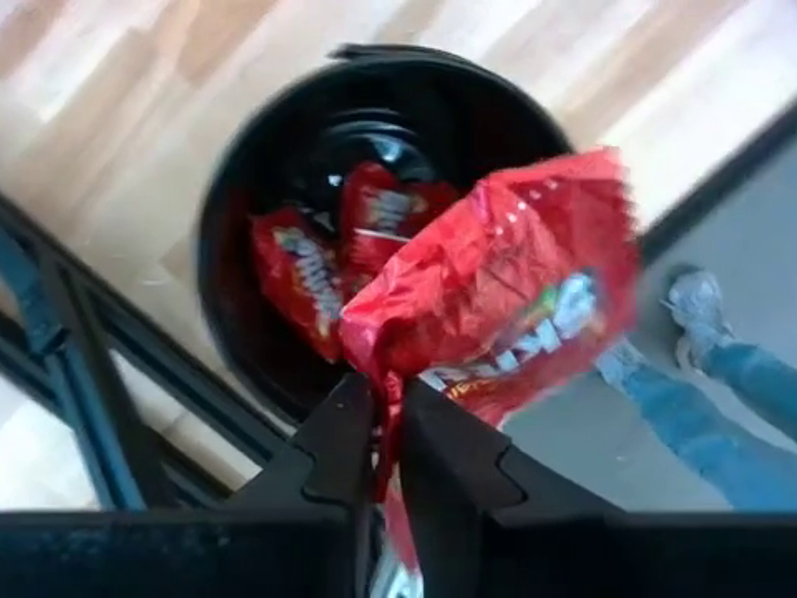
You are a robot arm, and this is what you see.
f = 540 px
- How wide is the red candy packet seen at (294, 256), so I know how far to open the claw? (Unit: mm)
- 36 mm
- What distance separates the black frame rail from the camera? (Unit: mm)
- 249 mm
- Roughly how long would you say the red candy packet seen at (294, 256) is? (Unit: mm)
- 70 mm
